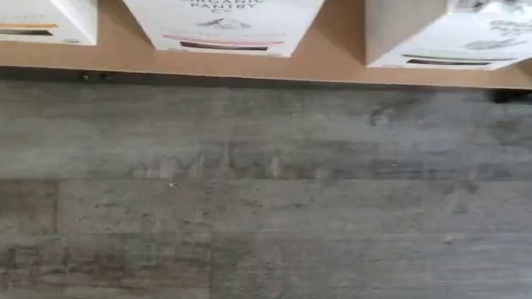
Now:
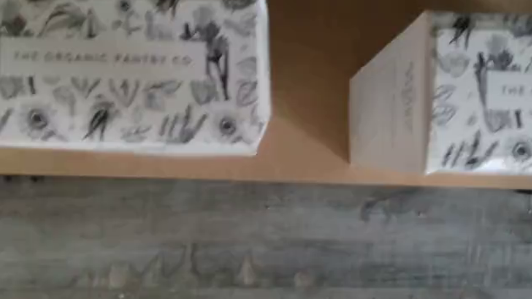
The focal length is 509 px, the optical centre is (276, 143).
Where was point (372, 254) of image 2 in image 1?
[378, 152]
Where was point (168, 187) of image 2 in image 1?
[208, 95]
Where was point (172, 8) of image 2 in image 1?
out of view
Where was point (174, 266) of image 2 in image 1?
[215, 161]
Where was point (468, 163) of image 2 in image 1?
[475, 6]
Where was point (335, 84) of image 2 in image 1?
[354, 0]
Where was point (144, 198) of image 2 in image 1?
[189, 104]
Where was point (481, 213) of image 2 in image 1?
[467, 120]
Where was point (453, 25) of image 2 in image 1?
out of view
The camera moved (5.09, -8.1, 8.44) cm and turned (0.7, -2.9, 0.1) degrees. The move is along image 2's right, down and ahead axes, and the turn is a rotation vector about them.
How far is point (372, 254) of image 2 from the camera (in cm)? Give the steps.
Same point in image 1: (378, 152)
Lens distortion: small
Without the rotation = (378, 152) rotated by (-0.7, 2.9, -0.1) degrees = (405, 158)
Disparity in y = 158 - 254 = -96 px
Pixels from centre = 158 - 143 = 15 px
Depth = (focal length * move down - pixels from centre * move ahead) / disparity = (509 * (-8.1) - 15 * 8.44) / (-96) = (-4122.9 - 126.6) / (-96) = -4249.5 / (-96) = 44.3 cm
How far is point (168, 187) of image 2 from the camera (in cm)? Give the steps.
Same point in image 1: (208, 95)
Lens distortion: small
Without the rotation = (208, 95) rotated by (-0.7, 2.9, -0.1) degrees = (234, 102)
Disparity in y = 102 - 187 = -85 px
Pixels from centre = 102 - 143 = -41 px
Depth = (focal length * move down - pixels from centre * move ahead) / disparity = (509 * (-8.1) - (-41) * 8.44) / (-85) = (-4122.9 - (-346.04)) / (-85) = -3776.86 / (-85) = 44.4 cm
